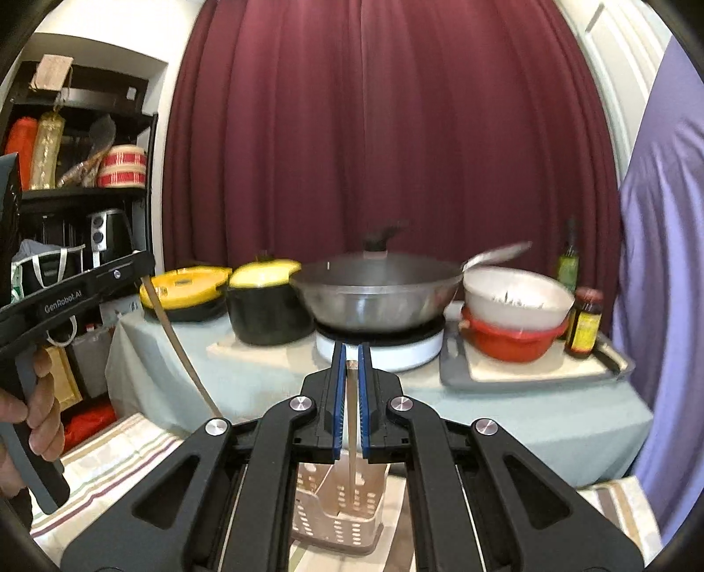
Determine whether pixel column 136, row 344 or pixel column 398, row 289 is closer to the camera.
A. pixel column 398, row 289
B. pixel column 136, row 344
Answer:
A. pixel column 398, row 289
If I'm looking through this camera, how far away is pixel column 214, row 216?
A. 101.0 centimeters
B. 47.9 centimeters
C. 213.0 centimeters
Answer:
A. 101.0 centimeters
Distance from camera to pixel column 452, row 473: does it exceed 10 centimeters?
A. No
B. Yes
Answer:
A. No
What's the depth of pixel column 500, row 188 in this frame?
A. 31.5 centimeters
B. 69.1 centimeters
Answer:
B. 69.1 centimeters
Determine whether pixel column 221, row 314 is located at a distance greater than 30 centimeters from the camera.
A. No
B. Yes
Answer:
B. Yes
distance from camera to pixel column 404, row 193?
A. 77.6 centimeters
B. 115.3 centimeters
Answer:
A. 77.6 centimeters
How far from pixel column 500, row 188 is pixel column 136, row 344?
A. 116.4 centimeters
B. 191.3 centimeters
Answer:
A. 116.4 centimeters
